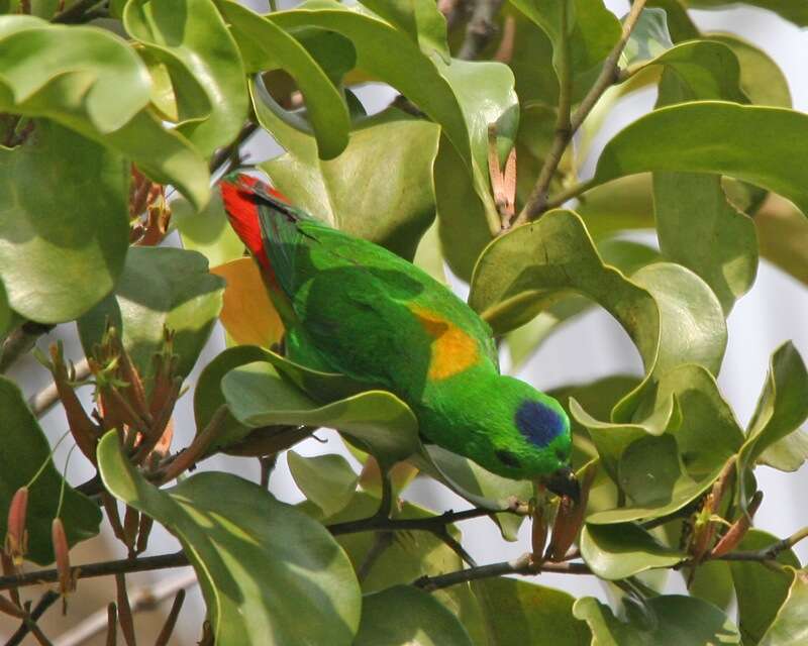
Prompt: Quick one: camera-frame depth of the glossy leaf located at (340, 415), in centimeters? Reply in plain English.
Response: The glossy leaf located at (340, 415) is at a depth of 47.5 centimeters.

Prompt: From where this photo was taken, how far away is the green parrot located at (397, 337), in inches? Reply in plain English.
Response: The camera is separated from the green parrot located at (397, 337) by 24.2 inches.

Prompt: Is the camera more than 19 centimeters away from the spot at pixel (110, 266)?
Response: Yep

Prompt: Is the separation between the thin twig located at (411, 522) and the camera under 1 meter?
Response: Yep

